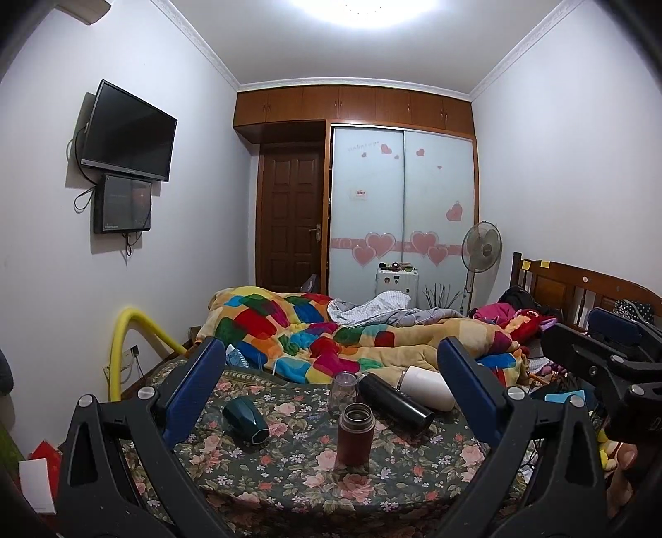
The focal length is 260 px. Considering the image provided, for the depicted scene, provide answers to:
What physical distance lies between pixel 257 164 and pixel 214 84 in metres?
1.313

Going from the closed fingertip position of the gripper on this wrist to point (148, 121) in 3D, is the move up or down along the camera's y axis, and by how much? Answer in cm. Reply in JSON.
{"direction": "up", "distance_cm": 88.1}

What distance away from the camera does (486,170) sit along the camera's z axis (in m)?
2.026

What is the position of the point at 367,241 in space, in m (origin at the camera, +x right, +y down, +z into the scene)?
(0.340, -0.237, 2.419)

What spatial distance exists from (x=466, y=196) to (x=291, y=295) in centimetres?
198.9

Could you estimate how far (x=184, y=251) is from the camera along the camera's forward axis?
68.15 inches

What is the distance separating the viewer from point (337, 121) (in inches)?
87.69

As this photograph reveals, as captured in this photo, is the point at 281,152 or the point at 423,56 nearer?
the point at 423,56

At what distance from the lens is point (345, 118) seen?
2222mm

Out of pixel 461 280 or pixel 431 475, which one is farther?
pixel 461 280

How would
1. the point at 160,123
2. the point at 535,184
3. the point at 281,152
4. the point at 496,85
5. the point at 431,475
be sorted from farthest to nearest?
the point at 281,152 → the point at 496,85 → the point at 535,184 → the point at 160,123 → the point at 431,475

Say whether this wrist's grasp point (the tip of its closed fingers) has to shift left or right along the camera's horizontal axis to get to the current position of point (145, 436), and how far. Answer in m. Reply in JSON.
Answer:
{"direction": "left", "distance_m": 0.054}

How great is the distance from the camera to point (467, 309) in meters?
2.165

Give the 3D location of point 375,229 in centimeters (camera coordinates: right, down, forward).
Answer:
(41.9, -35.5, 239.7)

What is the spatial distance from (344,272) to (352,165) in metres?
1.051

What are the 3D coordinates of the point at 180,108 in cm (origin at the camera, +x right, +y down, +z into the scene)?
(-112.5, -116.9, 136.4)

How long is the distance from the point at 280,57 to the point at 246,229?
80.79 inches

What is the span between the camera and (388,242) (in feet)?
7.875

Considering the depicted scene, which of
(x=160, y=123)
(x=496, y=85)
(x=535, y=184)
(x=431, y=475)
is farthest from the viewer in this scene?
(x=496, y=85)

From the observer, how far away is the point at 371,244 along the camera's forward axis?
241.9 cm

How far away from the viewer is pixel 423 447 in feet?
1.249

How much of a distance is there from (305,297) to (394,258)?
1263 millimetres

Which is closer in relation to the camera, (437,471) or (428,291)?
(437,471)

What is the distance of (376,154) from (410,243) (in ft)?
3.059

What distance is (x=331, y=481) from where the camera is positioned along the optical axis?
317 mm

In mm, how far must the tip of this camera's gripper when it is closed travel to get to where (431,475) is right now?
418

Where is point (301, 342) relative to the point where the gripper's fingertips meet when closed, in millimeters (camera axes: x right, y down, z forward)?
(-131, 284, 911)
